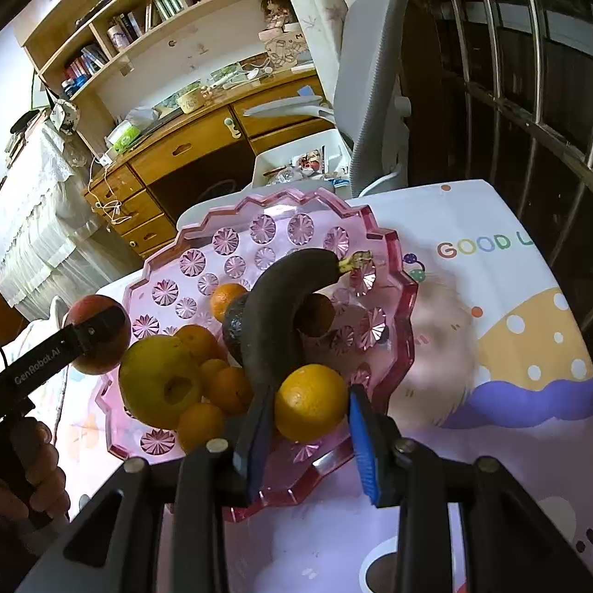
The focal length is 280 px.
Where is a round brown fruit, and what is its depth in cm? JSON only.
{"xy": [316, 314], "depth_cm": 20.7}
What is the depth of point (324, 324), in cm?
21.1
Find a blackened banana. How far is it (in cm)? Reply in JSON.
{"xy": [277, 314], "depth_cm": 17.3}
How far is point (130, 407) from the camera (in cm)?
16.6
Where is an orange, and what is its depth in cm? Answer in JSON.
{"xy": [311, 402], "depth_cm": 11.2}
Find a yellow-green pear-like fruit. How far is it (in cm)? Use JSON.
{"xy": [159, 386], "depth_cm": 16.9}
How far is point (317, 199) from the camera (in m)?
0.232
